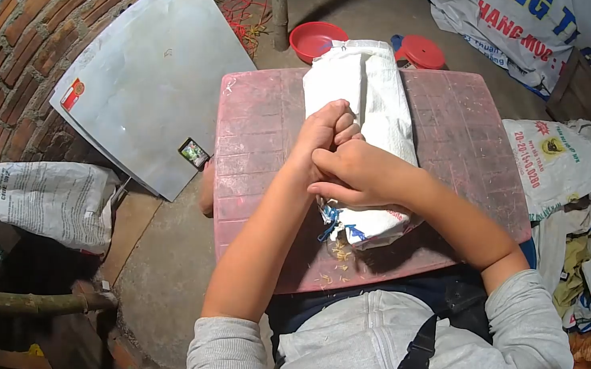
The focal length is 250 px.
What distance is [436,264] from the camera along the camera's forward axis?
336 millimetres

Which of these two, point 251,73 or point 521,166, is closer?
point 251,73

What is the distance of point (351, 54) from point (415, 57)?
28.20 inches

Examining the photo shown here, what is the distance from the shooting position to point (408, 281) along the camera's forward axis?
0.355 meters

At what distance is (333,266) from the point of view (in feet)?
1.142

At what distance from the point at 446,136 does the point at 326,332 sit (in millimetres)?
400

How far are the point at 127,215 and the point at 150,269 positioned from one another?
25.4 cm

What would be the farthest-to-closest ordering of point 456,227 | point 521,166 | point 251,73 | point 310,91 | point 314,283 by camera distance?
point 521,166
point 251,73
point 310,91
point 314,283
point 456,227

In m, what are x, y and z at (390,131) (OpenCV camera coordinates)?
(0.141, -0.081, 0.345)

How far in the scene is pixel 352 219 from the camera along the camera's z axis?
0.970ft

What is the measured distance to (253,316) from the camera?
11.36 inches

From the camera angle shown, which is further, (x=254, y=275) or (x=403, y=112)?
(x=403, y=112)

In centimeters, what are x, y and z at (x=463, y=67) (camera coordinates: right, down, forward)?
(97.0, -70.8, 109.0)

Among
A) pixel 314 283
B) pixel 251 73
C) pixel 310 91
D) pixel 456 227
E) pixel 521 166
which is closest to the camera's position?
pixel 456 227

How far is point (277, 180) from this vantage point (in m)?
0.306

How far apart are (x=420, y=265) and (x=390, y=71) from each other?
0.335m

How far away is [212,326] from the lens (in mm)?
247

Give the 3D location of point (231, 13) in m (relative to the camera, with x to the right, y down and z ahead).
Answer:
(-0.384, -0.952, 1.110)

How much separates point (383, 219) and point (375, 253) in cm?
8.8

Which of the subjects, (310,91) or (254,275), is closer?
(254,275)

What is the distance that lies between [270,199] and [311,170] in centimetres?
6.3

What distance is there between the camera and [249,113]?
16.83 inches

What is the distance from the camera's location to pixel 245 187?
389mm
